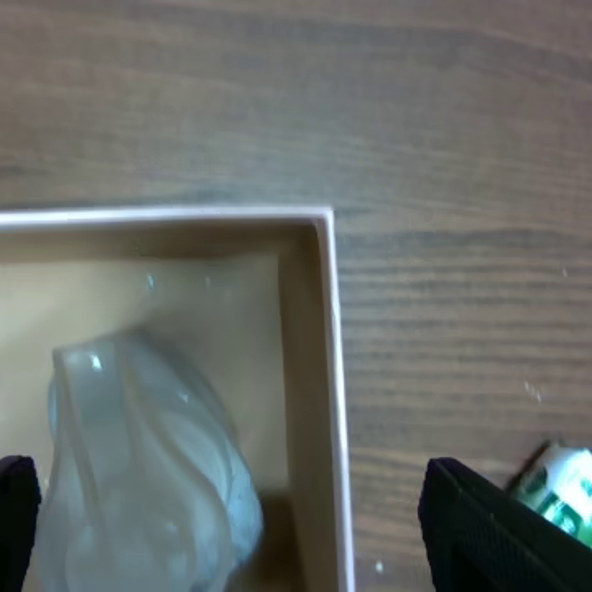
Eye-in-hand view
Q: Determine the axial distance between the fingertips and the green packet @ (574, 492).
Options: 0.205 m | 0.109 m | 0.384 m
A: 0.109 m
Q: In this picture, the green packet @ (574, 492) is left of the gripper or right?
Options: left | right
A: right
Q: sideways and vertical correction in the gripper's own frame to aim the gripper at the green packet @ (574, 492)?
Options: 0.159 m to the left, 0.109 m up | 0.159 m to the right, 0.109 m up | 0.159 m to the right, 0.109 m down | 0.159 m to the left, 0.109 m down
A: 0.159 m to the right, 0.109 m down
